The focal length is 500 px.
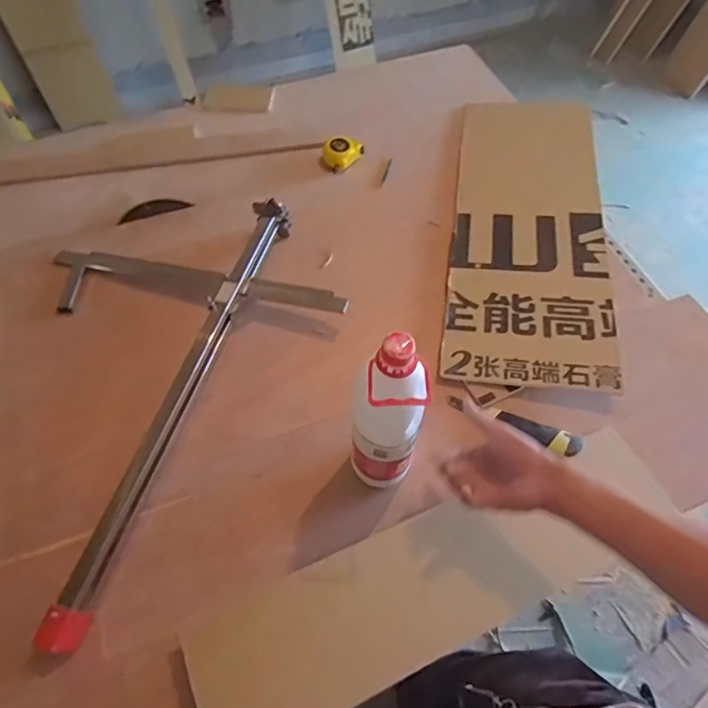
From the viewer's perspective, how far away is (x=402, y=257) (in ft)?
3.160

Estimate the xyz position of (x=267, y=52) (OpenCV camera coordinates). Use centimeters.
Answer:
(-36.7, -127.4, 211.6)

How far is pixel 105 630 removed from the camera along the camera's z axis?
60.9cm

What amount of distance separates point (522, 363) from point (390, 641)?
441 millimetres

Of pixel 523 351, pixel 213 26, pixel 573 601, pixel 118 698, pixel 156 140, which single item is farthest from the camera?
pixel 213 26

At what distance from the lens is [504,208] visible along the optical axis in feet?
3.152

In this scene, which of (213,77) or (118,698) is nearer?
(118,698)

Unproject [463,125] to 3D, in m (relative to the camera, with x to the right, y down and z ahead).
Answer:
(0.235, -0.493, 1.078)

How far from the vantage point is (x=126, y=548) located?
2.166 feet

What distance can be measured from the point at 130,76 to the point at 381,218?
1.597 meters

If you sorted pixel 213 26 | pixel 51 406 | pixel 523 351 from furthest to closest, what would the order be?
pixel 213 26, pixel 51 406, pixel 523 351

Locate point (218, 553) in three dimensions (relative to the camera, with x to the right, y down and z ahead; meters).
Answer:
(-0.181, 0.265, 0.665)

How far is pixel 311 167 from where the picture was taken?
41.48 inches

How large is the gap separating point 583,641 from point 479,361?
0.906 m

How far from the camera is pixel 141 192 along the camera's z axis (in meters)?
1.042

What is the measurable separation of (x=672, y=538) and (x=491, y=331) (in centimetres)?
42.1

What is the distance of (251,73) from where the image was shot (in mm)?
2177

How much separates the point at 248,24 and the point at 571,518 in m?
2.233

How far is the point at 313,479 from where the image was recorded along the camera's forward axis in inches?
28.83

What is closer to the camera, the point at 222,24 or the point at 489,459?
the point at 489,459

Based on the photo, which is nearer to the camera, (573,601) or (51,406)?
(51,406)

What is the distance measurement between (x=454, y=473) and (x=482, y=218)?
1.831 ft

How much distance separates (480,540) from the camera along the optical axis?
135.9cm
